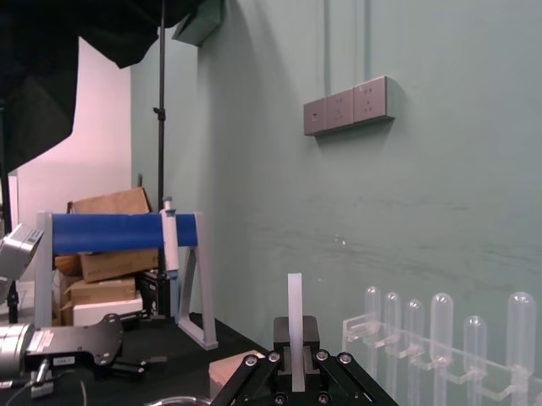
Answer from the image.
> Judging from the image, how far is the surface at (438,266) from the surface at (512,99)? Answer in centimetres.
32.7 cm
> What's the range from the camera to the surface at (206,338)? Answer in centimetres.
66.9 cm
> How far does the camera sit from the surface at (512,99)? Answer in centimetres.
55.8 cm
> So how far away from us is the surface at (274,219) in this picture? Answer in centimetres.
109.2 cm
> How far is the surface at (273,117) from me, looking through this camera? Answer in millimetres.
1085 mm
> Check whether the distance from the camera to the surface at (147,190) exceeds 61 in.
yes
